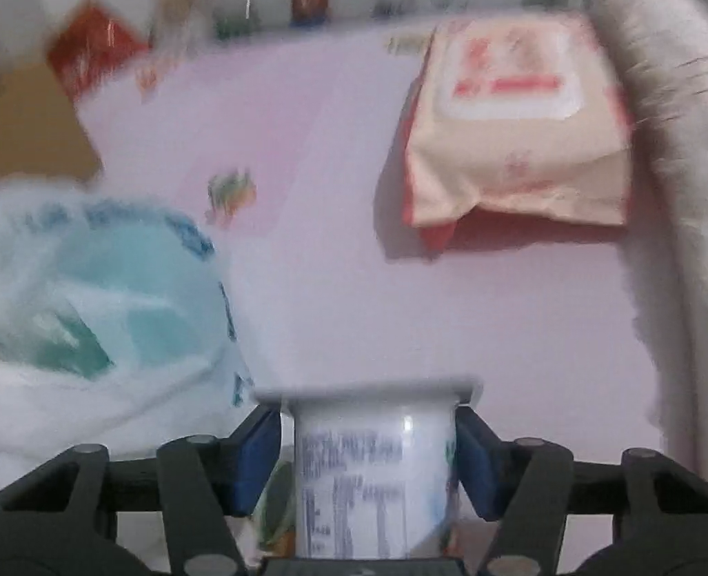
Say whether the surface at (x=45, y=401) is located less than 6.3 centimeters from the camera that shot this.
no

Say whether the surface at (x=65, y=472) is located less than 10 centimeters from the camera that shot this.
yes

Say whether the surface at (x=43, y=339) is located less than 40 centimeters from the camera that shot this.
yes

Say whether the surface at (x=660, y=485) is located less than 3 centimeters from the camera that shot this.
no

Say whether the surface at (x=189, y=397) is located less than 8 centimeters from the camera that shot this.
no

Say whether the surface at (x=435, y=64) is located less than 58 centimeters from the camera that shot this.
yes

